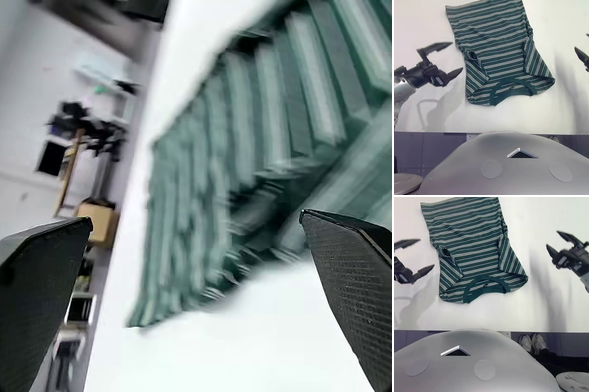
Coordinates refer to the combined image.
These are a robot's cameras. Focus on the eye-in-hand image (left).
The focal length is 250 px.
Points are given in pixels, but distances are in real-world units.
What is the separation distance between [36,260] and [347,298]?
0.290 ft

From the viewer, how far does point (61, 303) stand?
0.07 meters

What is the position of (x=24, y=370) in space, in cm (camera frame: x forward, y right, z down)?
(5.8, -4.3, 4.4)

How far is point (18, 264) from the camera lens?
0.06 m

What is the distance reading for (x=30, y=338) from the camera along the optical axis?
0.197 feet

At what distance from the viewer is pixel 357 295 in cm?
6.9

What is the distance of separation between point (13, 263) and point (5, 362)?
22 millimetres

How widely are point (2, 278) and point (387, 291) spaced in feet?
0.29

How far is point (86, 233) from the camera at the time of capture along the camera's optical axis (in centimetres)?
9.4

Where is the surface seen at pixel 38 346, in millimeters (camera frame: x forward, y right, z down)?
(63, -43, 41)

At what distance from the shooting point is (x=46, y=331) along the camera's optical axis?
66mm

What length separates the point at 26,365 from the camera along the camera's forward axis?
0.192 ft

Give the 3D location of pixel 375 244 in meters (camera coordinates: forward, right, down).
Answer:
(0.063, 0.044, 0.012)

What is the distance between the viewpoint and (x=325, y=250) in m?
0.09

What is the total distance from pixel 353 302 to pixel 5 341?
0.09 meters

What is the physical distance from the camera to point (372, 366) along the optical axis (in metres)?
0.06
